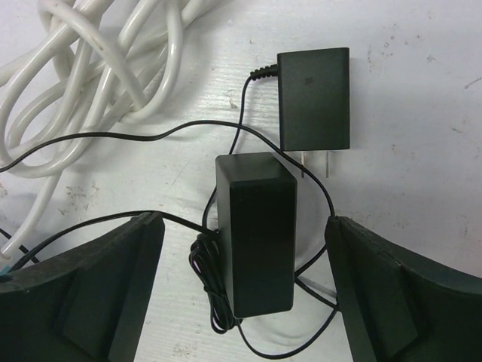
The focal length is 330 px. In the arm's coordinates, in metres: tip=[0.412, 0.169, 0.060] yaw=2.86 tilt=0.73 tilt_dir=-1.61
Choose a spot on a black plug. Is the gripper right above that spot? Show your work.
Black plug: at (257, 249)
Spot straight below the gripper: (243, 220)
Error right in the image ≈ 0.007 m
Error up in the image ≈ -0.013 m
Image right, in the arm's axes = (cos(yaw), sin(yaw)) = (cos(2.86), sin(2.86)) = (-0.961, 0.278)
Image up, in the arm's axes = (-sin(yaw), cos(yaw)) = (-0.278, -0.961)
Move = error right × image right + error up × image up = 0.007 × (-0.961, 0.278) + (-0.013) × (-0.278, -0.961) = (-0.003, 0.014) m
New position = tip + move = (0.412, 0.169) + (-0.003, 0.014) = (0.409, 0.183) m
Distance to move = √((-0.003)² + 0.014²) = 0.014 m
Lined up (within 0.02 m)? 0.014 < 0.02, so yes
